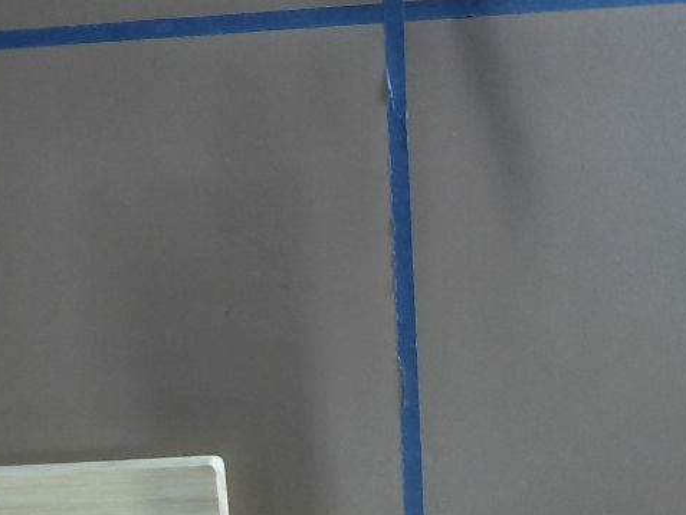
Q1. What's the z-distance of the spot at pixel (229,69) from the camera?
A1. 35.3 centimeters.

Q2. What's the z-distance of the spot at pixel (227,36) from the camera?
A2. 35.3 centimeters.

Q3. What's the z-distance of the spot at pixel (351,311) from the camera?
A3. 35.5 centimeters.

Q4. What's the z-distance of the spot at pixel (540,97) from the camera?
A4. 34.8 centimeters.

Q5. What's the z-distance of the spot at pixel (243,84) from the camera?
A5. 35.3 centimeters.

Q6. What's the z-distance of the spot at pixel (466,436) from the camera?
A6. 35.5 centimeters.

